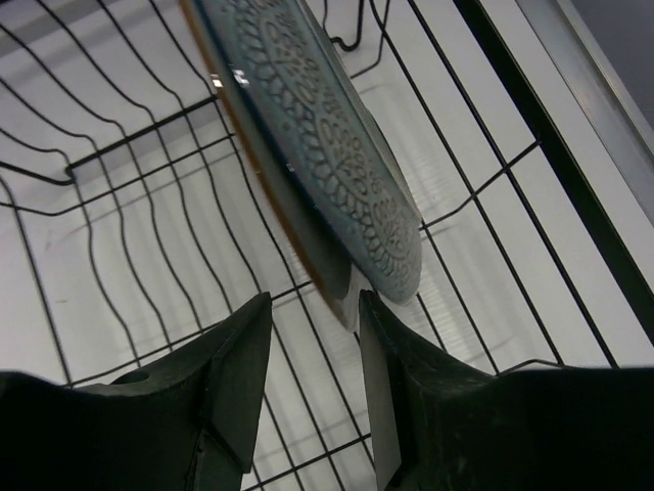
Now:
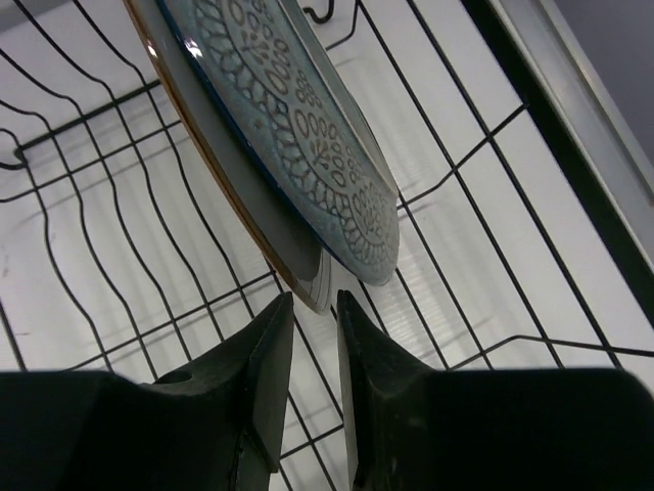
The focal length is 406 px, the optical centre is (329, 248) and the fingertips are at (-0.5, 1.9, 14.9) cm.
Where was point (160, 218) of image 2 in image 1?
[193, 234]
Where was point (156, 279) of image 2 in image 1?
[187, 291]
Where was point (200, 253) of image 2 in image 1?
[229, 267]
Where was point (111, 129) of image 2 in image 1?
[151, 150]
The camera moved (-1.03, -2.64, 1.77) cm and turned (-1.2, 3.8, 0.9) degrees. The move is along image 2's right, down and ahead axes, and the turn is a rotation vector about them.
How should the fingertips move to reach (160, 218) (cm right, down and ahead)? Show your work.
Same point in image 1: (193, 234)
Lens distortion: small
Corrected for the turn = (193, 234) rotated by (1.2, -3.8, -0.9) degrees = (162, 227)
Shift in y = 227 - 218 = 9 px, too small to triangulate
Estimated depth ≈ 30.7 cm
Right of the camera = (x - centre x) · depth / focal length = (160 - 329) · 30.7 / 406 = -12.8 cm
Down from the camera = (y - centre y) · depth / focal length = (218 - 248) · 30.7 / 406 = -2.3 cm
Offset = (right, down, depth) - fingertips = (-12.8, -2.3, 30.7) - (-0.5, 1.9, 14.9) = (-12.3, -4.2, 15.8) cm
Between the fingers? no
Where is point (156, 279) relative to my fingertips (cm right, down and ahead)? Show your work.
Same point in image 1: (187, 291)
Lens distortion: small
Corrected for the turn = (187, 291) rotated by (1.2, -3.8, -0.9) degrees = (157, 286)
Shift in y = 286 - 279 = 7 px, too small to triangulate
Estimated depth ≈ 30.4 cm
Right of the camera = (x - centre x) · depth / focal length = (156 - 329) · 30.4 / 406 = -13.0 cm
Down from the camera = (y - centre y) · depth / focal length = (279 - 248) · 30.4 / 406 = 2.3 cm
Offset = (right, down, depth) - fingertips = (-13.0, 2.3, 30.4) - (-0.5, 1.9, 14.9) = (-12.5, 0.4, 15.5) cm
Between the fingers? no
